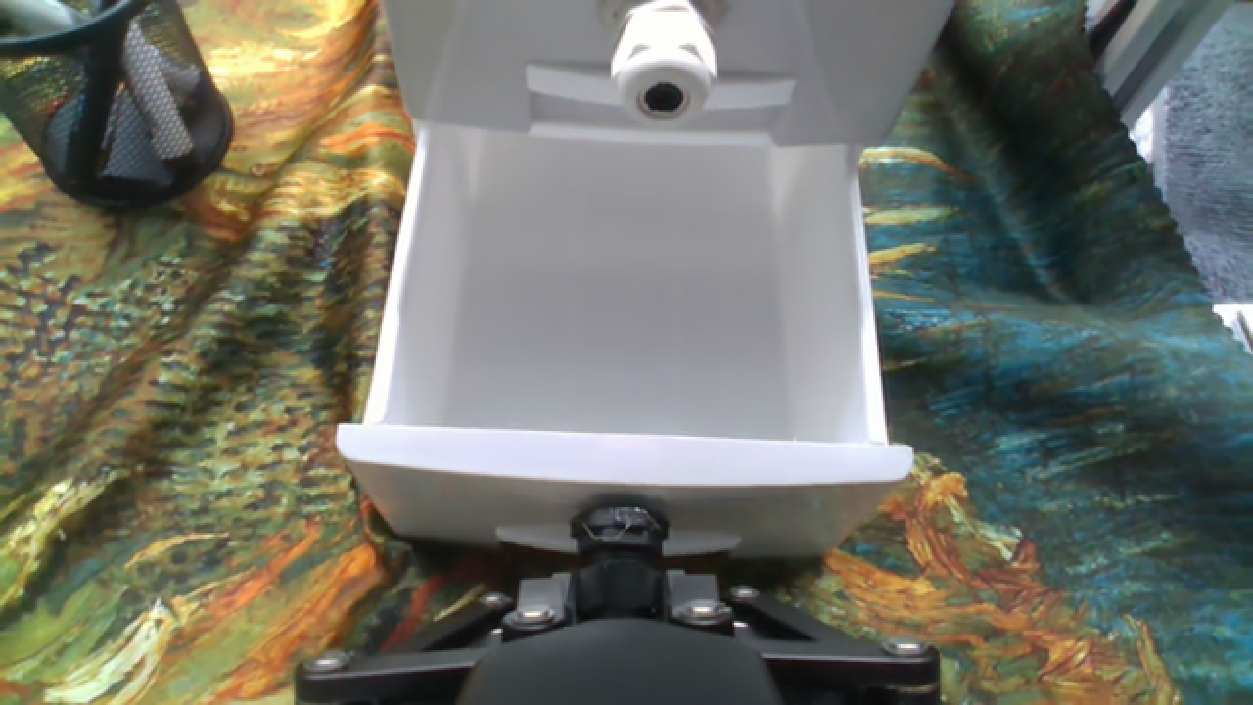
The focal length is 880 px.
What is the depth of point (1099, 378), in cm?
35.7
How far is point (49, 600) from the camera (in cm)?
29.4
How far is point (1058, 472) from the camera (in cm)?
35.2
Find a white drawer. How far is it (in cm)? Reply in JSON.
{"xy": [627, 294], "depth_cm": 37.3}
